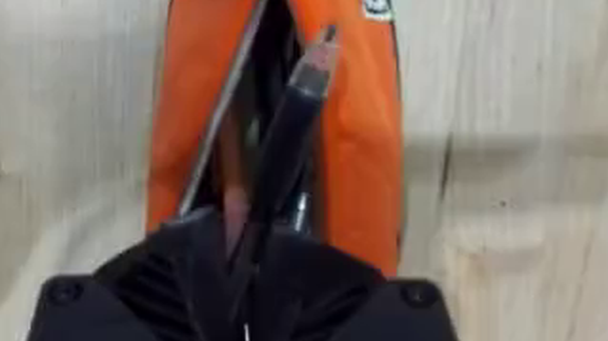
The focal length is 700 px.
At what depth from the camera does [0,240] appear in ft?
1.083

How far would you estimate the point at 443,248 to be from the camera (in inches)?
12.69

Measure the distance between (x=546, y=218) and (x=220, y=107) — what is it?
0.557 ft

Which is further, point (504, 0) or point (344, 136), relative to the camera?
point (504, 0)

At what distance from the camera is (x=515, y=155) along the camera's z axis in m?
0.318

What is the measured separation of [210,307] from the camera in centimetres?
16.3

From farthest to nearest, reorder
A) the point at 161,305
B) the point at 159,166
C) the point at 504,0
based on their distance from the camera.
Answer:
1. the point at 504,0
2. the point at 159,166
3. the point at 161,305

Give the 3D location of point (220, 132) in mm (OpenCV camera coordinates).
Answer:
(-27, -12, 218)

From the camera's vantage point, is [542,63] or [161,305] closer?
[161,305]

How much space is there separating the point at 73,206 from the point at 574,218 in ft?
0.753

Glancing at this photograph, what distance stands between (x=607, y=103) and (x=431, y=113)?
0.241ft

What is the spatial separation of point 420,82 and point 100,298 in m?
0.200

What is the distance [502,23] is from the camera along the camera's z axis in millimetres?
313

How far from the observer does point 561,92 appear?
314 mm

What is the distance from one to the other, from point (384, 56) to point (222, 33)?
0.063 metres

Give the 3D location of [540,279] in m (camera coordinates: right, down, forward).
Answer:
(0.105, 0.049, 0.322)

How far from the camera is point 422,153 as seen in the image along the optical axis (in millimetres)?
319

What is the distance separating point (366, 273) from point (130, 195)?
183mm

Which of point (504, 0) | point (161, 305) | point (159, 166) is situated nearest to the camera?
point (161, 305)

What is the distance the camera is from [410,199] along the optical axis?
0.321 metres

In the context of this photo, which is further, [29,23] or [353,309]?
[29,23]

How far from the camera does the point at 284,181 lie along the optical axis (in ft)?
0.618

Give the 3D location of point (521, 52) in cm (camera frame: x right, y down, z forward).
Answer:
(9.3, -5.1, 31.3)
